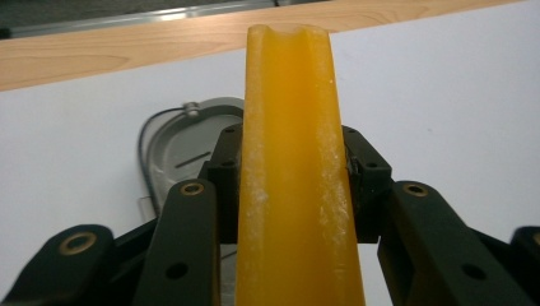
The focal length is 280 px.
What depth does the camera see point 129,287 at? 6.4 cm
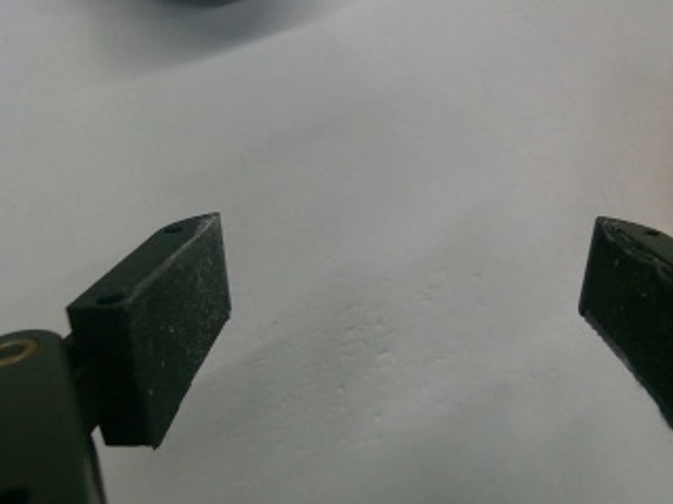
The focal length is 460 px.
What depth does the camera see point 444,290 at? 14.7 cm
